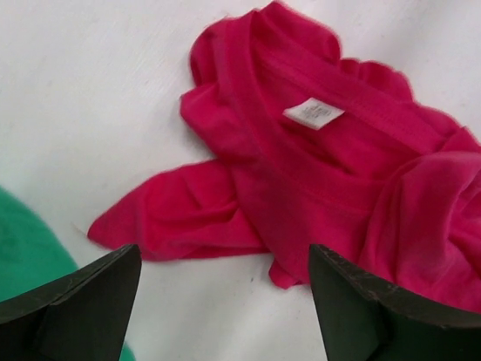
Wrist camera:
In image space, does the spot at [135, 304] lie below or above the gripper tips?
In the 2D image, the spot at [135, 304] is below the gripper tips.
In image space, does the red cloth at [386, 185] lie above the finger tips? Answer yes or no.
Yes.
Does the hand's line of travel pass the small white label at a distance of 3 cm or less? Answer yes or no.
no
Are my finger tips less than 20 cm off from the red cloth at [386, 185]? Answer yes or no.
yes
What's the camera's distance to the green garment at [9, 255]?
28.0 cm or so.
